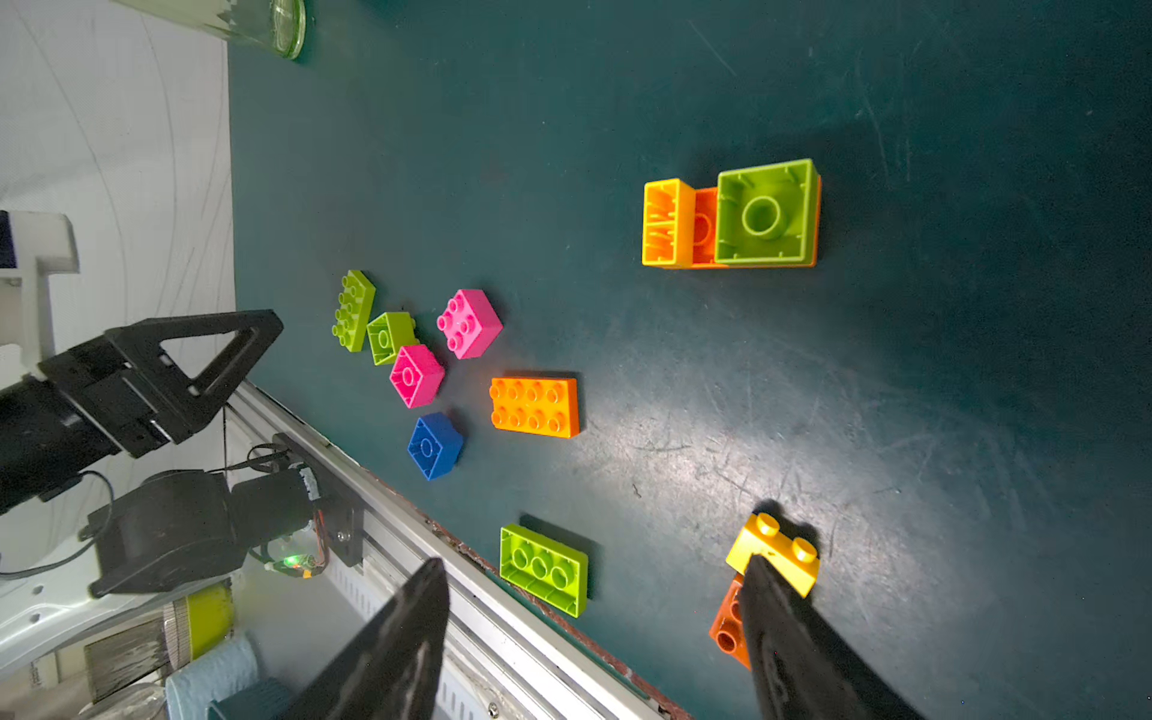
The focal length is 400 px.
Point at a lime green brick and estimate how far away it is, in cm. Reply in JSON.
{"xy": [390, 331], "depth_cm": 31.2}
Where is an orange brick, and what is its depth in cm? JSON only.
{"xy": [534, 403], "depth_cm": 25.0}
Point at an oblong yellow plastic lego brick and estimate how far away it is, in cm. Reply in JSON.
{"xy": [789, 553], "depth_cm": 17.0}
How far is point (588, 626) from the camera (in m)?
0.248
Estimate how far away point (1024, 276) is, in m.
0.135
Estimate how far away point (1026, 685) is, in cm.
14.1
